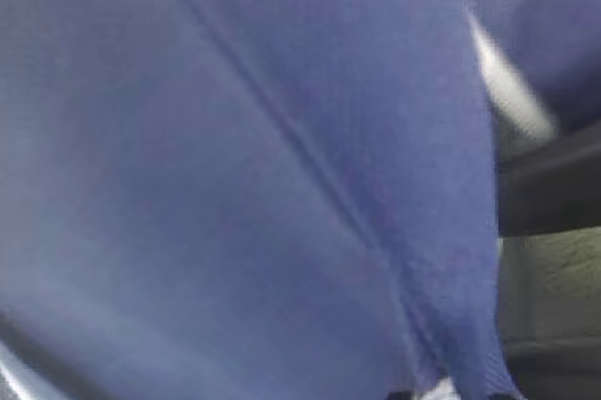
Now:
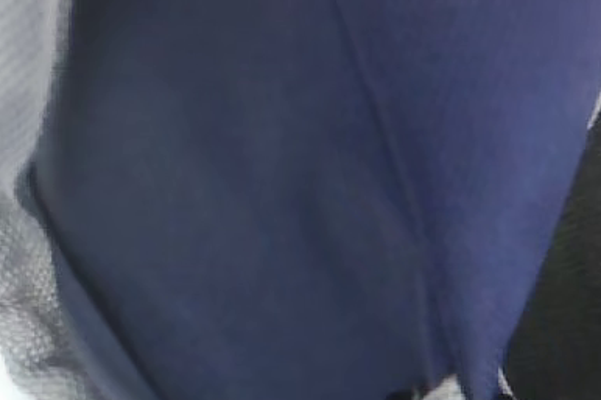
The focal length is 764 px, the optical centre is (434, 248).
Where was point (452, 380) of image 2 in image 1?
moved
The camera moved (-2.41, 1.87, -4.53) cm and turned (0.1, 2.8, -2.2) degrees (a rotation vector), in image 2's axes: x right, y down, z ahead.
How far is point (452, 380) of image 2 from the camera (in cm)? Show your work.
Same point in image 1: it moved, so can't triangulate
Depth ≈ 9.7 cm
